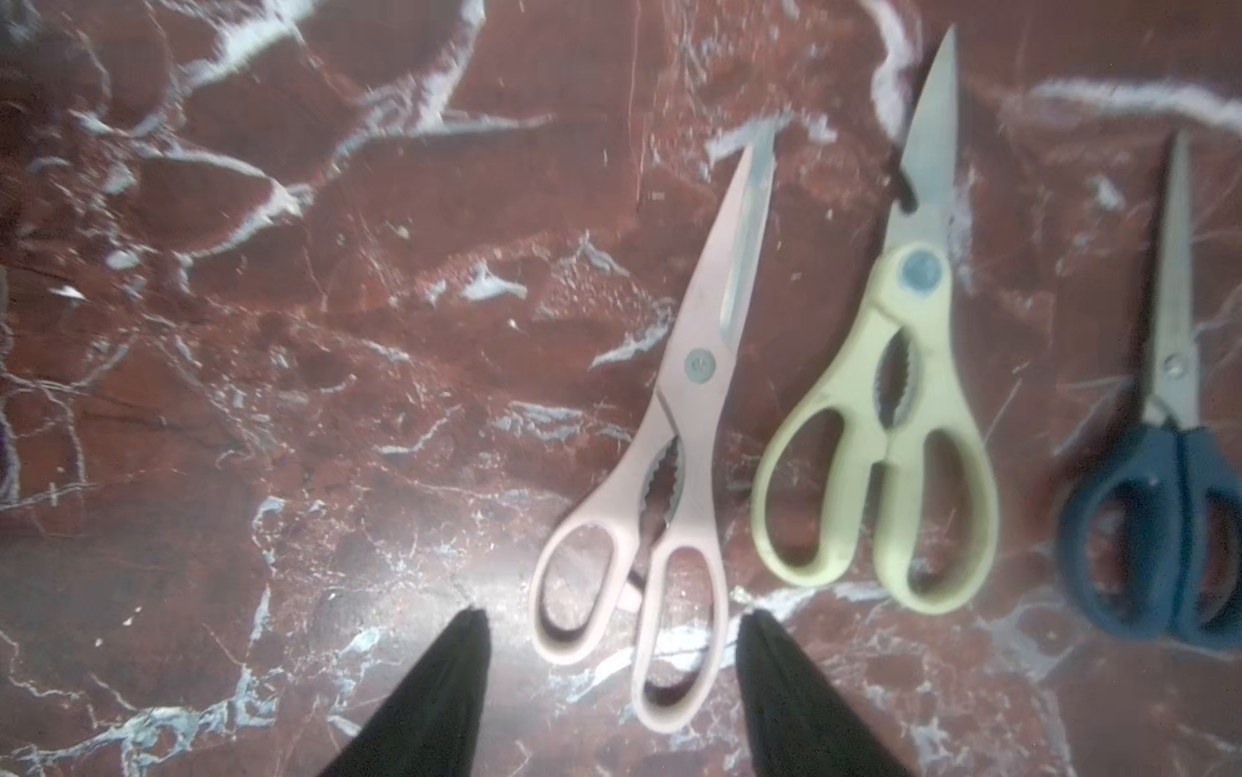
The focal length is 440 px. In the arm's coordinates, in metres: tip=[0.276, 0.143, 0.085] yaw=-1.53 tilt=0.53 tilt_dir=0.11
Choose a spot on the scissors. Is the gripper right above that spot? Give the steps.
Scissors: pixel (907, 298)
Spot straight below the gripper: (621, 540)
Error right in the image ≈ 0.102 m
Error up in the image ≈ 0.083 m
Image right, in the arm's axes = (cos(yaw), sin(yaw)) = (cos(-1.53), sin(-1.53)) = (0.041, -0.999)
Image up, in the arm's axes = (-sin(yaw), cos(yaw)) = (0.999, 0.041)
Move = error right * image right + error up * image up = 0.102 * (0.041, -0.999) + 0.083 * (0.999, 0.041) = (0.087, -0.098) m
Goal = tip + move = (0.276, 0.143) + (0.087, -0.098) = (0.363, 0.045) m
Length of the move = sqrt(0.087^2 + (-0.098)^2) = 0.131 m
Lined up (within 0.02 m)? 0.131 >= 0.02, so no
